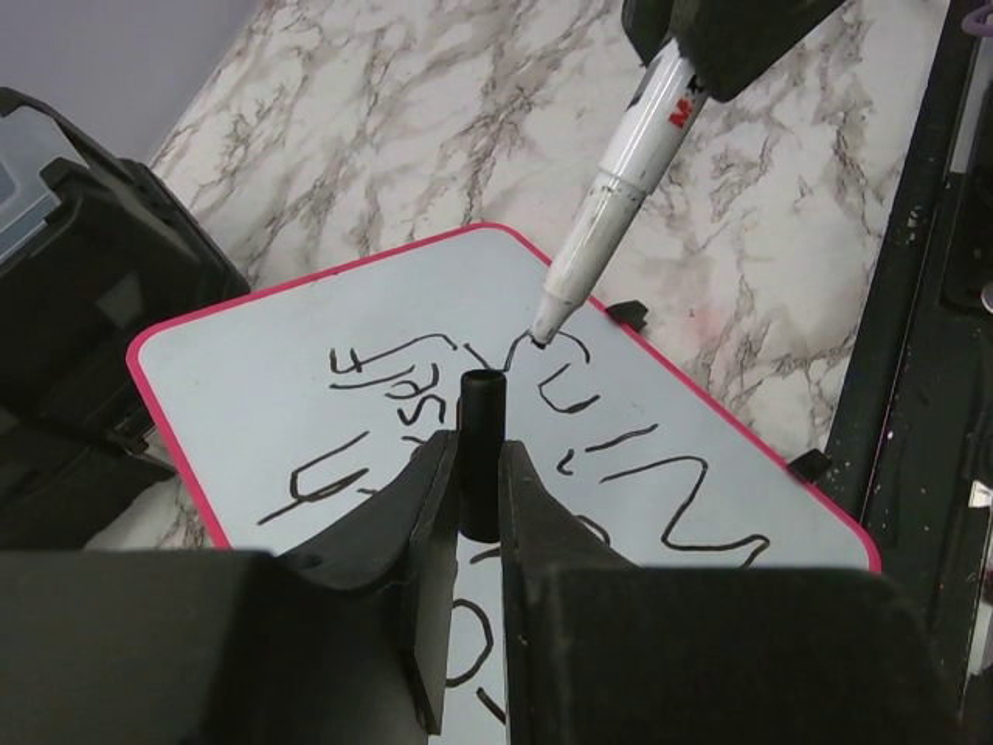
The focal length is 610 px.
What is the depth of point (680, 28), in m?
0.080
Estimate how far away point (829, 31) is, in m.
0.504
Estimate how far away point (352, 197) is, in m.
0.563
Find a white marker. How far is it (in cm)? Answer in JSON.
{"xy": [667, 101], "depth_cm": 8.6}
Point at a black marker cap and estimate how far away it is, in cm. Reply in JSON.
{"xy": [484, 387], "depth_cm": 13.7}
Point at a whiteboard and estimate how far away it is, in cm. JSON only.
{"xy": [295, 395], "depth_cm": 33.5}
